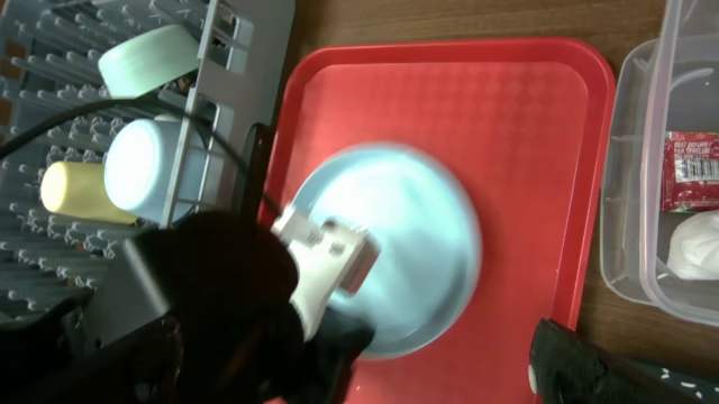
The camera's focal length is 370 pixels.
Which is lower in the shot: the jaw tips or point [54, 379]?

In the shot, point [54, 379] appears lower than the jaw tips.

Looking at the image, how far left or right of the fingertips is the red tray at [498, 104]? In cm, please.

Looks like 12.0 centimeters to the right.

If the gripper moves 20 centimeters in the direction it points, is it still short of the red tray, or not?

yes

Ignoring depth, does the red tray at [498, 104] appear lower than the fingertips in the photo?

No.

